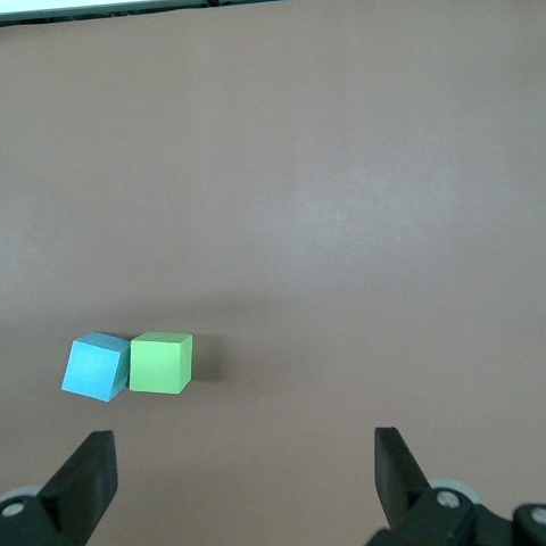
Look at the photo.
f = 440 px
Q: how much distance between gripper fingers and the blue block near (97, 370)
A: approx. 407 millimetres
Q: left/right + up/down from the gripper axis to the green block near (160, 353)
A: 119 millimetres left, 71 millimetres down
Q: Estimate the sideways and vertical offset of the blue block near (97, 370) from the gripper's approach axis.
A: 196 millimetres left, 93 millimetres down
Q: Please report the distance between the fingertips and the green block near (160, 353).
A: approx. 370 millimetres
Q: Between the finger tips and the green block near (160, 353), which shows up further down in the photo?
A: the finger tips
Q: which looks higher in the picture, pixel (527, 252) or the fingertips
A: pixel (527, 252)
